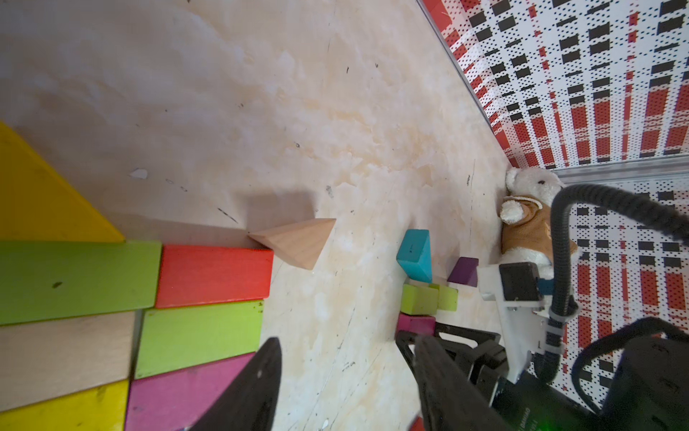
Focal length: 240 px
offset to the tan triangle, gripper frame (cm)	3.2 left; 0.1 up; 7.0 forward
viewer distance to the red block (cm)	13.6
